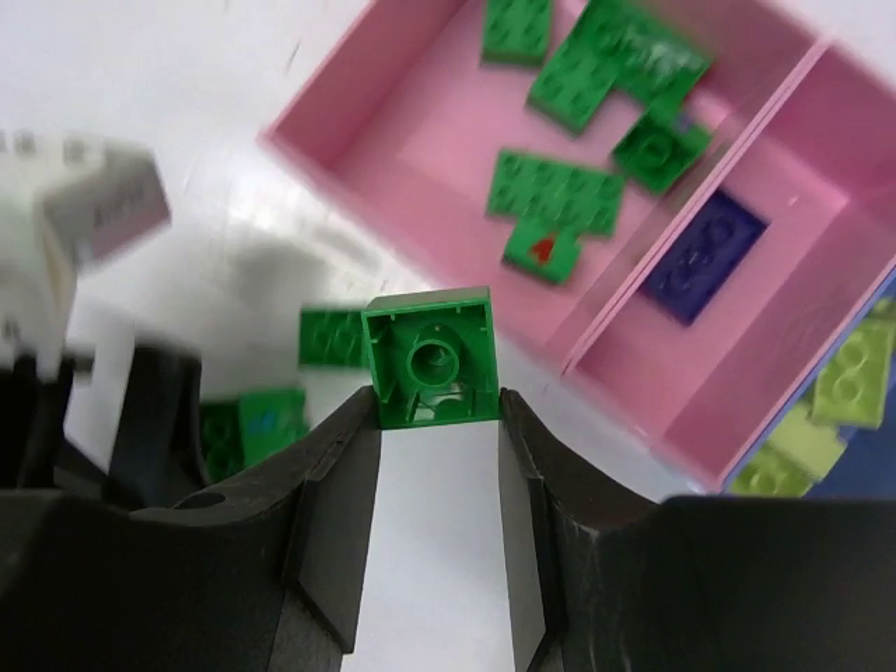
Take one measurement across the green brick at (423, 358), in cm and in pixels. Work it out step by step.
True span ≈ 3.2 cm
Edge pixels: (370, 364), (494, 352)
Span in pixels = √((494 − 370)² + (364 − 352)²) = 125 px
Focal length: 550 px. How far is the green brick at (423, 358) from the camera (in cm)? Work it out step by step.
Depth = focal length × true span / span in pixels = 550 × 3.2 / 125 = 14.1 cm
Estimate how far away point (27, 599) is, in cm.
3.2
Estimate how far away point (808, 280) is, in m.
0.253
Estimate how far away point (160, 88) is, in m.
0.285
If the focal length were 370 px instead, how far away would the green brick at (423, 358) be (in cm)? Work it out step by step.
Depth = focal length × true span / span in pixels = 370 × 3.2 / 125 = 9.5 cm
